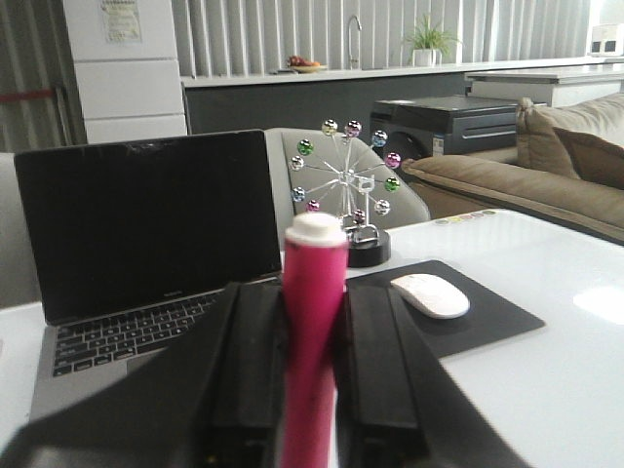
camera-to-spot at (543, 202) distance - 1299 millimeters
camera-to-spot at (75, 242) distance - 578 millimeters
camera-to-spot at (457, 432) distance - 71 millimeters
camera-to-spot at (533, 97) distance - 2115 millimeters
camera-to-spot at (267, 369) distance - 85 millimeters
